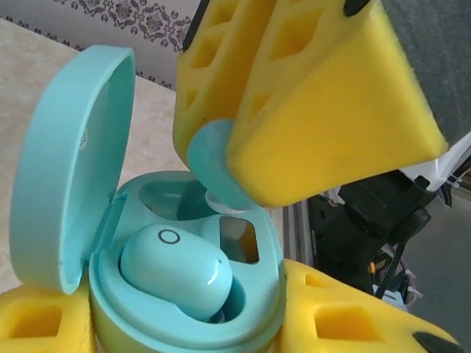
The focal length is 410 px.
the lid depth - 2 in
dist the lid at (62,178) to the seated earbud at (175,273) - 1 in
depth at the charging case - 3 in
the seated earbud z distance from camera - 3 in
